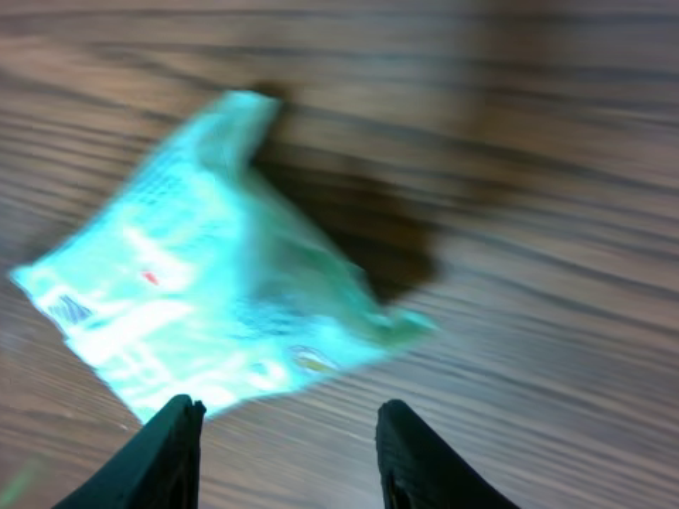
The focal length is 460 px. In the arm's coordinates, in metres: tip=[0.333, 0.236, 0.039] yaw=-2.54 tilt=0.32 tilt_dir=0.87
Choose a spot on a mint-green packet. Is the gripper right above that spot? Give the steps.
Mint-green packet: at (205, 297)
Going straight down, the gripper lands at: (325, 355)
Gap right in the picture ≈ -0.031 m
Gap up in the picture ≈ 0.012 m
Picture right, in the arm's axes = (cos(yaw), sin(yaw)) = (cos(-2.54), sin(-2.54)) = (-0.824, -0.566)
Picture up, in the arm's axes = (-sin(yaw), cos(yaw)) = (0.566, -0.824)
Move = gap right × picture right + gap up × picture up = -0.031 × (-0.824, -0.566) + 0.012 × (0.566, -0.824) = (0.032, 0.008) m
Target = tip + move = (0.333, 0.236) + (0.032, 0.008) = (0.365, 0.244) m
Length of the move = √(0.032² + 0.008²) = 0.033 m
Lined up (within 0.02 m)? 0.033 ≥ 0.02, so no
